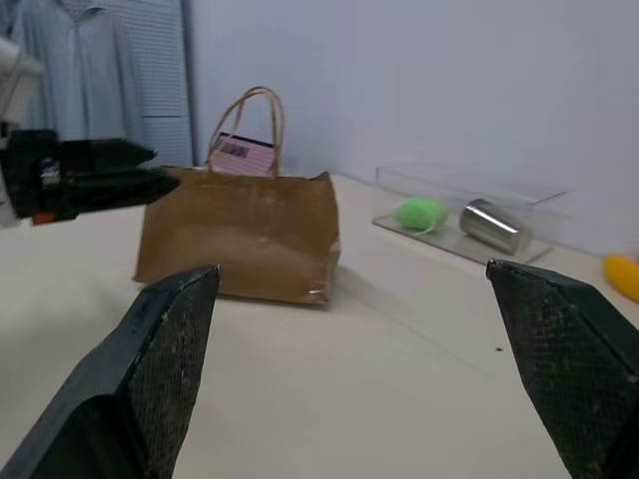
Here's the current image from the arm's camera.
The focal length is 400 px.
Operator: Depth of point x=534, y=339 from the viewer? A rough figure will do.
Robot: Around 8 centimeters.
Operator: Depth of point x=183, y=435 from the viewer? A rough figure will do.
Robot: Around 8 centimeters.
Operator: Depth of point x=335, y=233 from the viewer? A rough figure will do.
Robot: Around 41 centimeters.
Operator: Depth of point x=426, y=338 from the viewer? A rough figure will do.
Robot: Around 37 centimeters.
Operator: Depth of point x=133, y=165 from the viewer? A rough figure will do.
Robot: Around 30 centimeters.
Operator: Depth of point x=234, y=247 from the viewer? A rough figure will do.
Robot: Around 41 centimeters.
